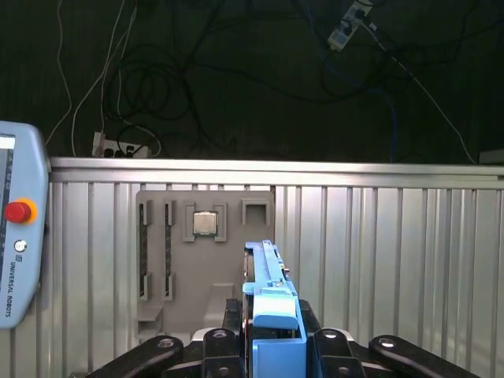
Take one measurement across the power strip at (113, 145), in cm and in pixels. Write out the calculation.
Physical size ≈ 22.2 cm
Opposite edges: (92, 144), (148, 147)
Size in the image = sqrt((148 - 92)^2 + (147 - 144)^2) = 56 px
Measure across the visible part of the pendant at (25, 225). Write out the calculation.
Physical size ≈ 27.1 cm
Opposite edges: (25, 124), (25, 312)
Size in the image = 312 - 124 = 188 px
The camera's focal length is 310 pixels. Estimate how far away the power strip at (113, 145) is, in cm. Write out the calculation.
Distance = focal length * physical size / size in the image = 310 * 22.2 / 56 = 122.9 cm
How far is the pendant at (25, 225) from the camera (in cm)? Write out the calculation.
Distance = focal length * physical size / size in the image = 310 * 27.1 / 188 = 44.7 cm
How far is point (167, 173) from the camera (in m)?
0.476
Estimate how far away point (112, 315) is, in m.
0.479
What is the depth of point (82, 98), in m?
1.299
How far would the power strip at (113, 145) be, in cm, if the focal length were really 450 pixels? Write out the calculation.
Distance = focal length * physical size / size in the image = 450 * 22.2 / 56 = 178.4 cm
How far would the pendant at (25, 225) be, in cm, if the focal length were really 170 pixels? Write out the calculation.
Distance = focal length * physical size / size in the image = 170 * 27.1 / 188 = 24.5 cm
